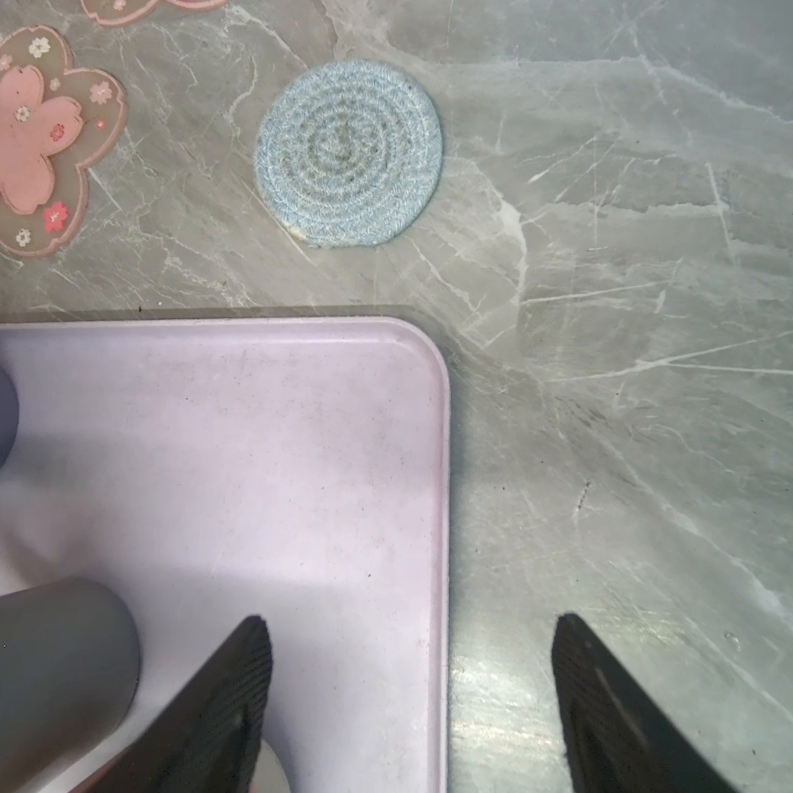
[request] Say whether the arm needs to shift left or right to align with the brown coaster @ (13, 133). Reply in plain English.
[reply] With respect to the fingers, the brown coaster @ (13, 133) is located on the left.
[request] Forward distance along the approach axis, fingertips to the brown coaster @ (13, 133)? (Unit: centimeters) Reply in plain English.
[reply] Measured along the approach axis, the fingertips are short of the brown coaster @ (13, 133) by 26.4 cm.
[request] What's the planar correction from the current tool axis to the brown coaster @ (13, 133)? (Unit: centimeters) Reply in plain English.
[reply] The alignment correction needed for the brown coaster @ (13, 133) in the tool frame is 25.1 cm to the left and 9.3 cm up.
